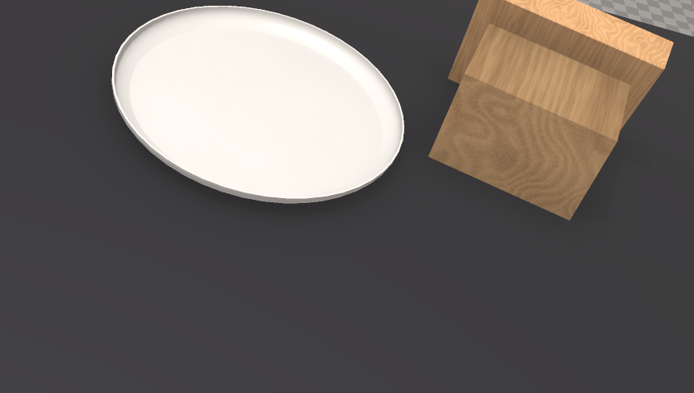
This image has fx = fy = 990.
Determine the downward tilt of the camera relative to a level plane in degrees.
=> 41
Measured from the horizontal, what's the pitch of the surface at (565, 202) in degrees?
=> 90
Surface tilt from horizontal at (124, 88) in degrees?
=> 24
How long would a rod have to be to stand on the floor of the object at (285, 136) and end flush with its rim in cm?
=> 1.1
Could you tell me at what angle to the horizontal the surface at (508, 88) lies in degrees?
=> 1
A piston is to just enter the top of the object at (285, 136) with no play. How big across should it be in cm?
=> 20.0
